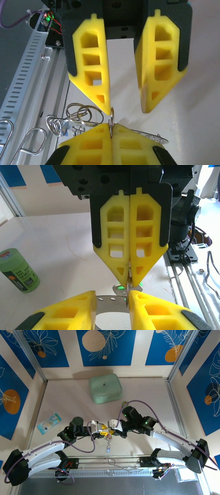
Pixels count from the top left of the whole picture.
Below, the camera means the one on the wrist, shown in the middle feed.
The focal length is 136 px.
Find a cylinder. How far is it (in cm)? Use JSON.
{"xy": [19, 270], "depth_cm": 29.2}
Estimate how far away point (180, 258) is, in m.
0.352
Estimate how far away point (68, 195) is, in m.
0.686
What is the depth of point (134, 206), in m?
0.084
